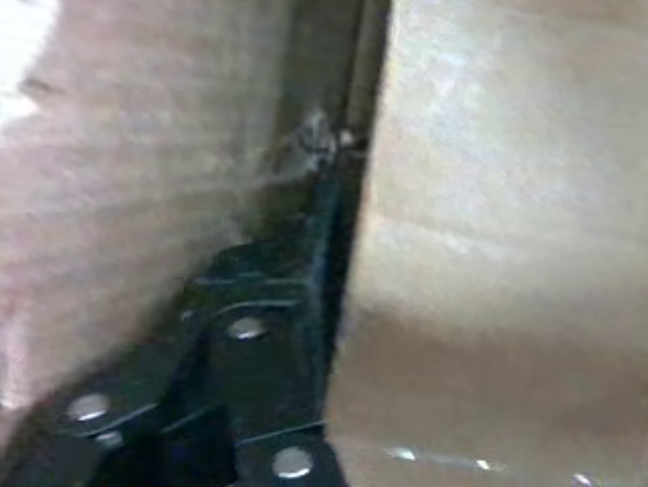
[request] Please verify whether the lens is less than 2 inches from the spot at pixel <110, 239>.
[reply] No.
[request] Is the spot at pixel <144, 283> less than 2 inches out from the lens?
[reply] No.
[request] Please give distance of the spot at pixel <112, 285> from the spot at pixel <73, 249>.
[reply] 0.4 inches or so.
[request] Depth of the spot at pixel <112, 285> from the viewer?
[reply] Maybe 4.6 inches.
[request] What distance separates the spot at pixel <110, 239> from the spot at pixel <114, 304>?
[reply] Just about 0.4 inches.
